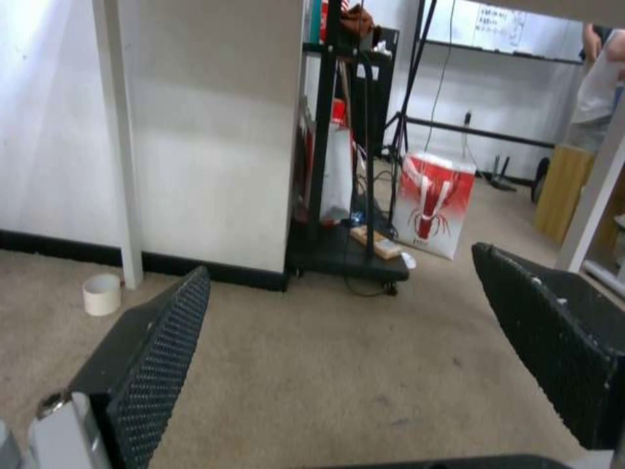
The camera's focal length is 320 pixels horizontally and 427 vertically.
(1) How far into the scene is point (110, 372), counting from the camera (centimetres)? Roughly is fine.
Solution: 7 centimetres
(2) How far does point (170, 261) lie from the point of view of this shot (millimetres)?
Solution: 969 millimetres
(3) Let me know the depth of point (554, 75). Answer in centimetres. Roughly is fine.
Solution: 272 centimetres
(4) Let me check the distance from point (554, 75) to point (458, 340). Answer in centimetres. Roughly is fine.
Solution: 274 centimetres
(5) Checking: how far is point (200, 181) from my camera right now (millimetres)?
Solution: 901 millimetres
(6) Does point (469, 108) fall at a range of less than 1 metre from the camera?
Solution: No
